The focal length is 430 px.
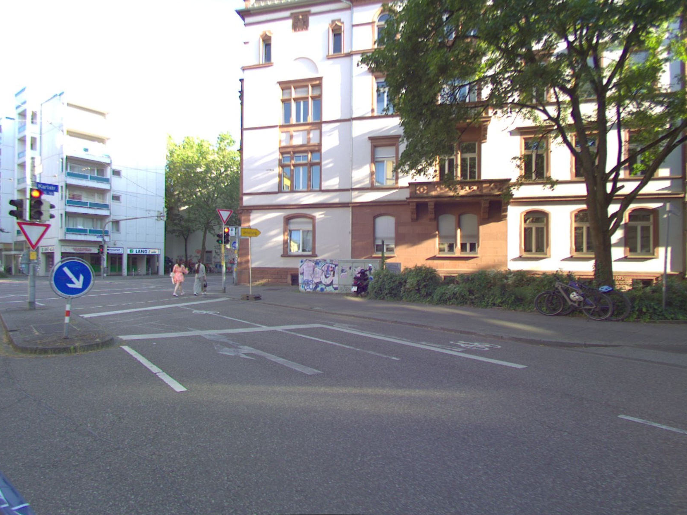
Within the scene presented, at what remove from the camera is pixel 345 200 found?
25206mm

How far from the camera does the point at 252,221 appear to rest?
26.5m

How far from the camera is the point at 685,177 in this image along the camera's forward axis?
2140 centimetres

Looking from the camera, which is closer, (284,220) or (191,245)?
(284,220)

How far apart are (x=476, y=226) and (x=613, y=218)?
7978mm

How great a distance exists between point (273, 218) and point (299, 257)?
288cm

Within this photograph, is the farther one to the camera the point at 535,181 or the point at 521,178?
the point at 535,181

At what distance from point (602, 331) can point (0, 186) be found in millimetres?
68207

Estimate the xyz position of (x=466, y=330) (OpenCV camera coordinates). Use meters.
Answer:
(2.88, 1.66, 10.16)

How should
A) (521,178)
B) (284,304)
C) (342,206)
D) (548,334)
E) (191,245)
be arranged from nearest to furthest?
(548,334)
(284,304)
(521,178)
(342,206)
(191,245)

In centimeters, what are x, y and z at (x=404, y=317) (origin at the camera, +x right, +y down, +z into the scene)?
(177, 170, 1261)

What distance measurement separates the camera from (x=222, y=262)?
217 ft

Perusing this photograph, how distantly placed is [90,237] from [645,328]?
4739cm

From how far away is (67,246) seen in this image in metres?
43.1

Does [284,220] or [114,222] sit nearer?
[284,220]

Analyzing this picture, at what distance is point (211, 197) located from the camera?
66880mm

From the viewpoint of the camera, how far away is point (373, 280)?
65.9 ft

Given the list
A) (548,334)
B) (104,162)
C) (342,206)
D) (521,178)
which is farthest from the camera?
(104,162)

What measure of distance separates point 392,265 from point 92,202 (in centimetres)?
3900

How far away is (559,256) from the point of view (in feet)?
74.1

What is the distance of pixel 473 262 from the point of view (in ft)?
76.8

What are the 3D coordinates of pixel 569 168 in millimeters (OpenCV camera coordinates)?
(11593, -4453, 22526)

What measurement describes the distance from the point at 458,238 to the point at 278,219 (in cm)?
1064
